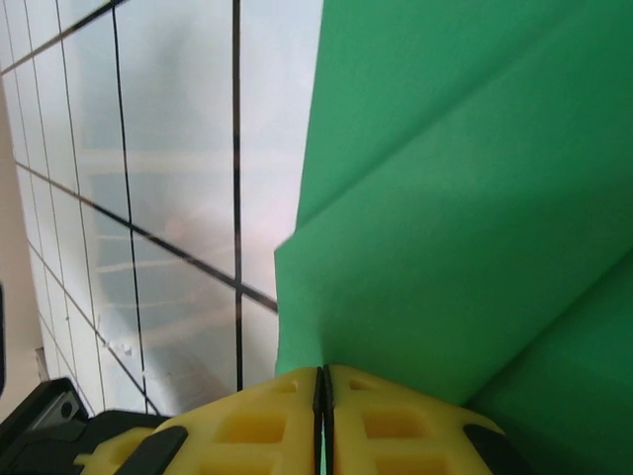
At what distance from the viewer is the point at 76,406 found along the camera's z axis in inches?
6.23

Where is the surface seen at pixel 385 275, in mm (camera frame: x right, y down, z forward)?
(13, 6, 74)

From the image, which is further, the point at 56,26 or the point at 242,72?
the point at 56,26

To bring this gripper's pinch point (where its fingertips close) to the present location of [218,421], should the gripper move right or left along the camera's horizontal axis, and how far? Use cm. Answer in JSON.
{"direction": "left", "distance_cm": 1.9}

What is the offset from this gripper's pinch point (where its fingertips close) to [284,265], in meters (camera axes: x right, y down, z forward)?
(-0.010, -0.029, 0.003)

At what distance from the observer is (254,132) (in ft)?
0.354

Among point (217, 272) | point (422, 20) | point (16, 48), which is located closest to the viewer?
point (422, 20)

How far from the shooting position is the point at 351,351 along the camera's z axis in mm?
86

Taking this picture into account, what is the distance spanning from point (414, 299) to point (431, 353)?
0.42 inches

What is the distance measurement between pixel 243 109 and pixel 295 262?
0.049 meters

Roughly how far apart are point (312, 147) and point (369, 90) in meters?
0.018

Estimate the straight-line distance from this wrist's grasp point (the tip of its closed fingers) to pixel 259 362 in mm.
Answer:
38

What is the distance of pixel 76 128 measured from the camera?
24.4 centimetres

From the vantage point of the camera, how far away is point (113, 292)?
239 mm

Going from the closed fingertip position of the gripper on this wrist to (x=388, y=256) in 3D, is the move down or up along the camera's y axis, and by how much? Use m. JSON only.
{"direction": "up", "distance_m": 0.032}

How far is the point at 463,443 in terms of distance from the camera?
5.8cm

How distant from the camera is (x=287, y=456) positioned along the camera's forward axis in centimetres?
5.6

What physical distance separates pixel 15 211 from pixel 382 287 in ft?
2.187

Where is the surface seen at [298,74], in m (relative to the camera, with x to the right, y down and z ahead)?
(-0.004, -0.039, 0.092)

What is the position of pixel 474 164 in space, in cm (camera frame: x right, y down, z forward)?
(2.3, -1.1, 5.7)

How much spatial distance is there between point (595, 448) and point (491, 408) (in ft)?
0.049

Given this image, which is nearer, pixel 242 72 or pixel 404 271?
pixel 404 271

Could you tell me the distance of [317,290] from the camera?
8.8cm

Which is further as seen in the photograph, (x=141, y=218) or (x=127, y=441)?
(x=141, y=218)

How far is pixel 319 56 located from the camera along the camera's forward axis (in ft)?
0.248

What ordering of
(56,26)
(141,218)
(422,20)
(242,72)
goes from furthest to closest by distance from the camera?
1. (56,26)
2. (141,218)
3. (242,72)
4. (422,20)

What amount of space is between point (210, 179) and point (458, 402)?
0.099 metres
